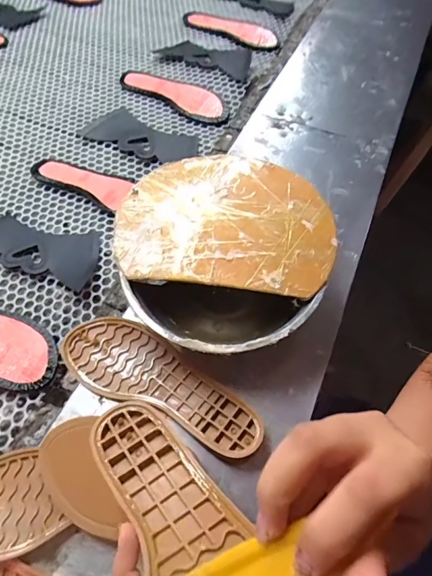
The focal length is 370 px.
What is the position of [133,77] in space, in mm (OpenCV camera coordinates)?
(-162, -413, 728)

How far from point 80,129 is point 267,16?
55.3 centimetres

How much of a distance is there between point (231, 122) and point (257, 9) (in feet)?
1.497

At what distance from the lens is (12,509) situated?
33.0 cm

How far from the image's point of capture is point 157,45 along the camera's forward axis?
0.819 meters

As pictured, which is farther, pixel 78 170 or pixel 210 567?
pixel 78 170

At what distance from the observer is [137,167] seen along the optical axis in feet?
2.025

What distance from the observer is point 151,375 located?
396mm

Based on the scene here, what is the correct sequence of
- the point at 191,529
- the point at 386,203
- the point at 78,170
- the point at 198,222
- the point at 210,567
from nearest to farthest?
the point at 210,567 < the point at 191,529 < the point at 198,222 < the point at 78,170 < the point at 386,203

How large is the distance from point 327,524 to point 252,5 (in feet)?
3.660

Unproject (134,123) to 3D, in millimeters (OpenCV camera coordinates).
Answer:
(-145, -294, 663)

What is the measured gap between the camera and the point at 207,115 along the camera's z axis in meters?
0.670

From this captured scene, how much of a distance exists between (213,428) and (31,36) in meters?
0.917

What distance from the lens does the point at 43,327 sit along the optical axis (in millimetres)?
459

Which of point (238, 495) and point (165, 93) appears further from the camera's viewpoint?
point (165, 93)

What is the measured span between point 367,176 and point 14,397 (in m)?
0.564

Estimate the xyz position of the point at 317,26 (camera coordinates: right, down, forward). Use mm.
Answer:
(224, -580, 823)

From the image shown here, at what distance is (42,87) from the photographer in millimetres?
724

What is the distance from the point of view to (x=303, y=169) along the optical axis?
1.855 ft

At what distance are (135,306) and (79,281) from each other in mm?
145

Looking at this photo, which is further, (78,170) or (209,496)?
(78,170)

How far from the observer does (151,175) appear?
0.460 meters

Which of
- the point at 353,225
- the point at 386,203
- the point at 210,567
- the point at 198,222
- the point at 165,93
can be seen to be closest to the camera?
the point at 210,567
